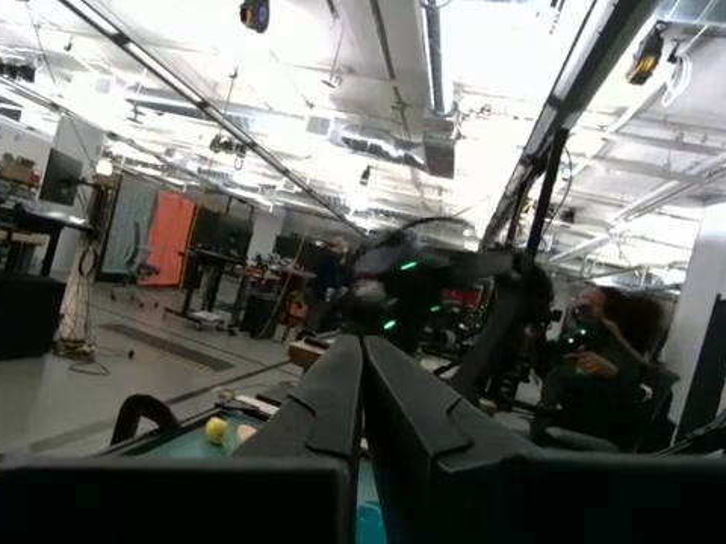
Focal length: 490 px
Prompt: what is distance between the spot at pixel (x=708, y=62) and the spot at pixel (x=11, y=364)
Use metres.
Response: ~4.71 metres

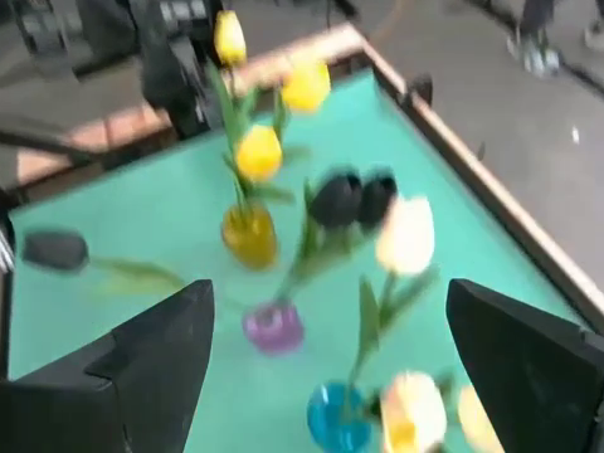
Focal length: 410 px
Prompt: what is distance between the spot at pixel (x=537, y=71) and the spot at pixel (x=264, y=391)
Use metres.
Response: ~2.07 metres

